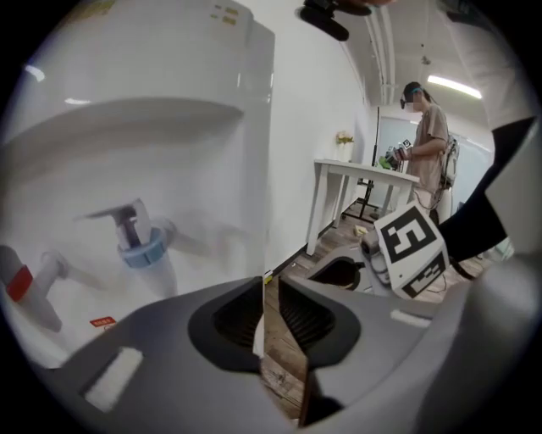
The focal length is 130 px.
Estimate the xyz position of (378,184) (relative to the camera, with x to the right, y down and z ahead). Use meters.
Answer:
(2.451, -0.731, 2.403)

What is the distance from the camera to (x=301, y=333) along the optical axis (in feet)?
0.235

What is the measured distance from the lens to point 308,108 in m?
0.544

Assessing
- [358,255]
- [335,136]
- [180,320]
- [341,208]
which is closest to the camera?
[180,320]

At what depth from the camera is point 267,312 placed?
584mm

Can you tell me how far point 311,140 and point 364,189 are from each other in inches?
112.38

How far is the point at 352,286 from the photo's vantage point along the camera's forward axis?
0.132m

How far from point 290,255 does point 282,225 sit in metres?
0.331

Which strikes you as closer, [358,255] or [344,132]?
[358,255]

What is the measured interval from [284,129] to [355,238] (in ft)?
4.554

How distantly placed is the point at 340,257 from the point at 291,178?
1.680 feet

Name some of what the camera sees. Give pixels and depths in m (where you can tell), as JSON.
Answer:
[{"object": "white table", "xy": [356, 174], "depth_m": 0.630}, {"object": "red tap", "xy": [21, 284]}, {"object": "blue tap", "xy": [140, 242]}]

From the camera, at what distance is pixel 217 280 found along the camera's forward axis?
0.414 feet

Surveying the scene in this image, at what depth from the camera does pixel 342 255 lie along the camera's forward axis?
172 millimetres

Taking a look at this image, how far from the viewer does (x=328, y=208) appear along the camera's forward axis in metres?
1.237

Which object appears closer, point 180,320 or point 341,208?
point 180,320

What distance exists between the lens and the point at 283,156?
1.730 feet

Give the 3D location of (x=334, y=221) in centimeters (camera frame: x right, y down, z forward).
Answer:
(78.7, 7.4, 154.5)
